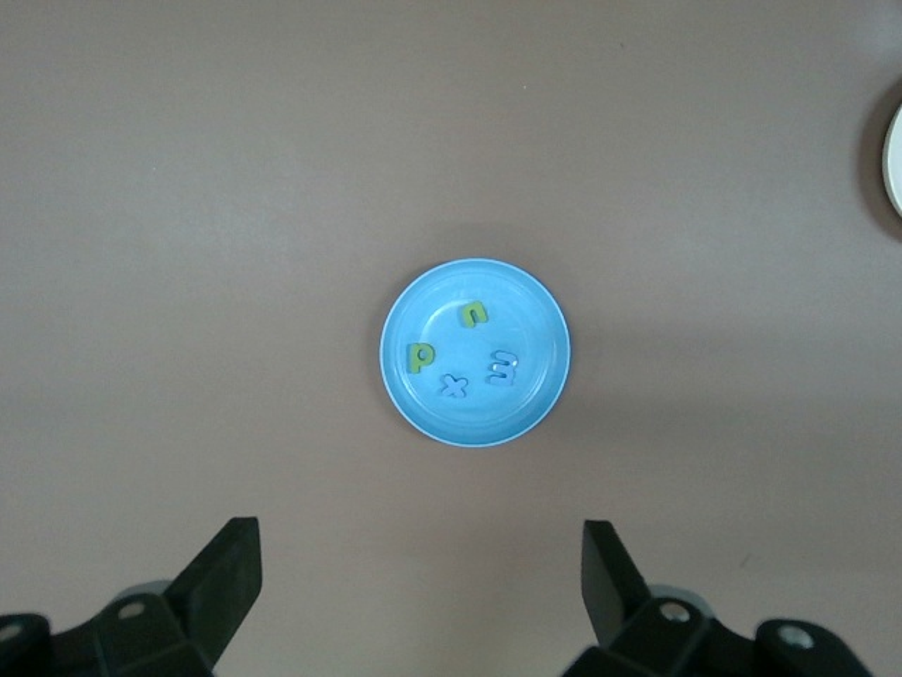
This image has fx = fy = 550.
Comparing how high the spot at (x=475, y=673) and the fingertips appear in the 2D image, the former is lower.
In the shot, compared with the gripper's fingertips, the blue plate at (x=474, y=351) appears higher.
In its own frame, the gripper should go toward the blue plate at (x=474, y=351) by 3.0 centimeters right and 1.7 centimeters up.
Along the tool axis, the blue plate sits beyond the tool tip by 43.1 centimeters.
